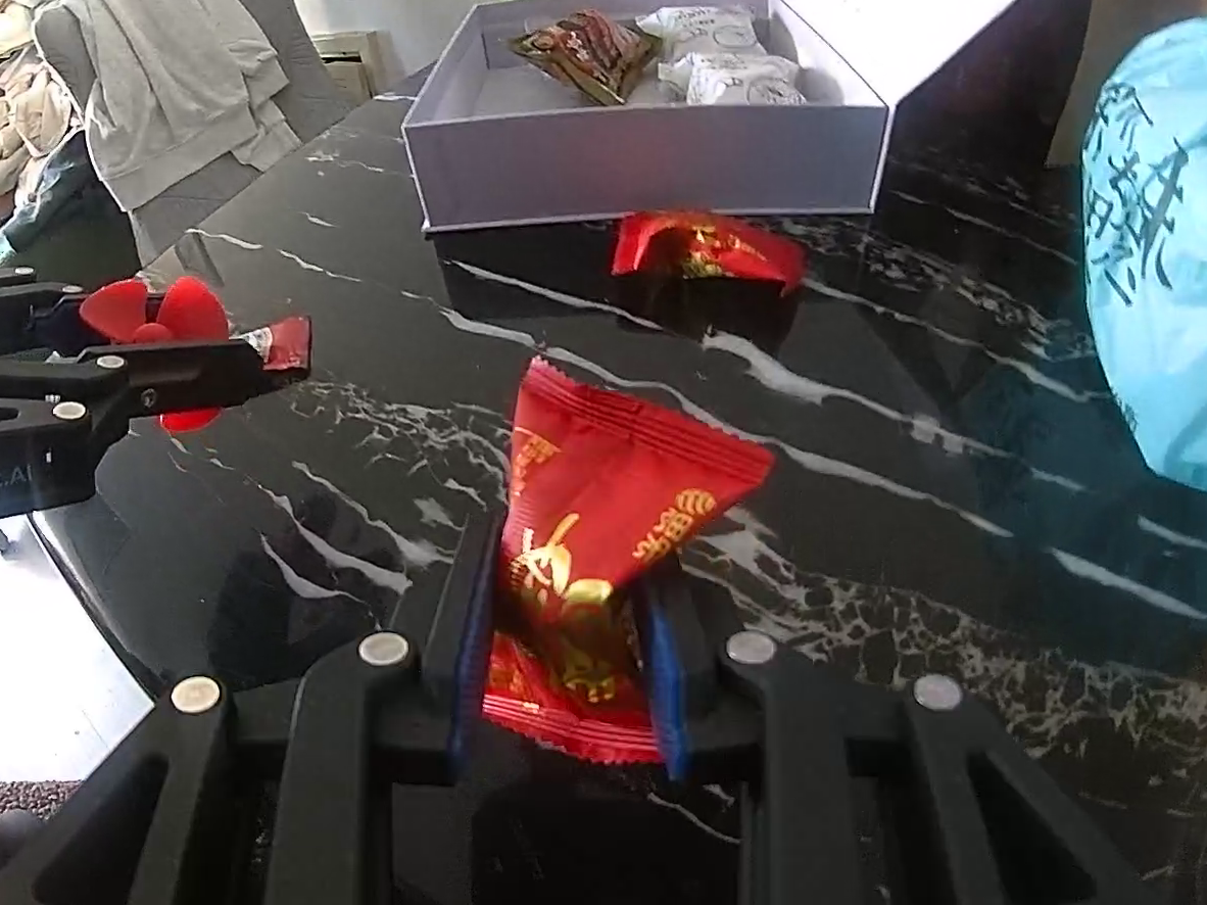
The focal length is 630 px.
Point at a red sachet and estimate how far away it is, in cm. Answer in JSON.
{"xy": [656, 242], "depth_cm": 23.9}
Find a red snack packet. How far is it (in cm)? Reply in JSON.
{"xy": [616, 477], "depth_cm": 10.8}
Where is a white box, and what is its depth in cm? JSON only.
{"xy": [842, 11], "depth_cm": 29.6}
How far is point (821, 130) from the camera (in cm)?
25.0
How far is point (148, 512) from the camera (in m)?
0.204
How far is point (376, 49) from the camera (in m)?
0.955
